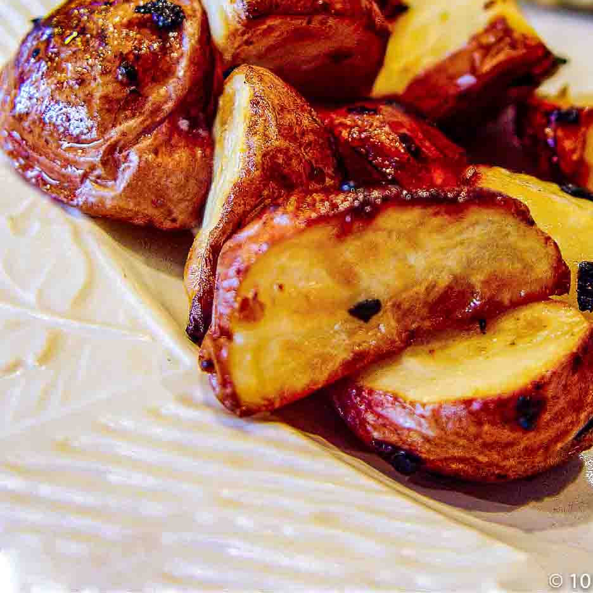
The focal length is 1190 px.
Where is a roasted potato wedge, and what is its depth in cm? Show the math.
Location: (365, 284)
Endpoints: (204, 341), (538, 229)
Size in the image = sqrt((538 - 204)^2 + (341 - 229)^2) = 352 px
Physical size ≈ 5.0 cm
Depth = focal length * physical size / size in the image = 1190 * 5.0 / 352 = 16.9 cm
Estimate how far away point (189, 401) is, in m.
0.17
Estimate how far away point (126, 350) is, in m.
0.18
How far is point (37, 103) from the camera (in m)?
0.19
